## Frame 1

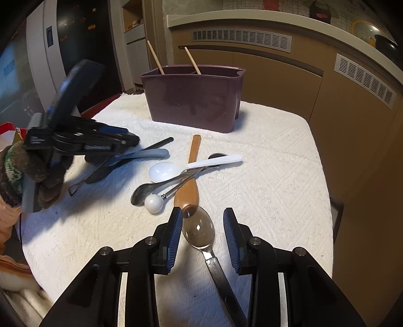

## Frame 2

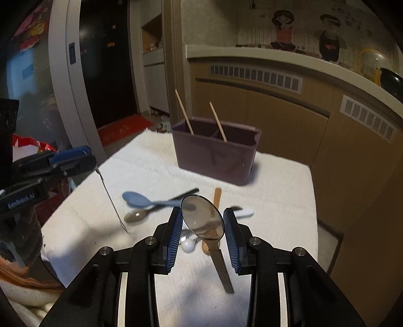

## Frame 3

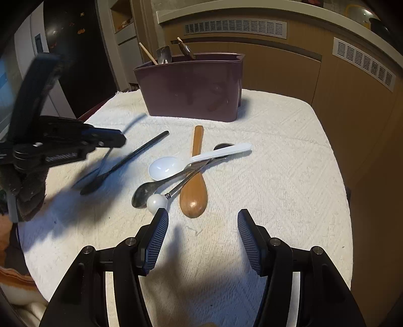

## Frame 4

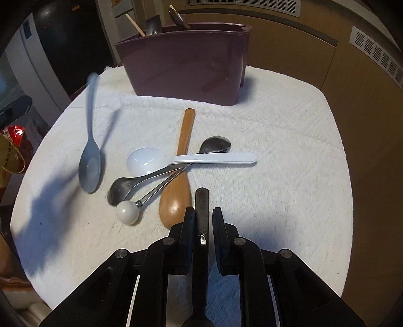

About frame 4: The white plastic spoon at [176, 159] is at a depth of 14.9cm.
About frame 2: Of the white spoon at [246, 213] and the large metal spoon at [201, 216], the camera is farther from the white spoon.
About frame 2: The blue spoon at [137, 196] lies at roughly 30.9cm from the camera.
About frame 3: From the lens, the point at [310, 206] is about 14.2cm away.
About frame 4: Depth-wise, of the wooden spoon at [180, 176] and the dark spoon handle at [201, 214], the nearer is the dark spoon handle.
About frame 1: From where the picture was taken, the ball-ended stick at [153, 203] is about 16.8cm away.
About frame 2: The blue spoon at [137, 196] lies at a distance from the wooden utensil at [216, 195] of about 16.9cm.
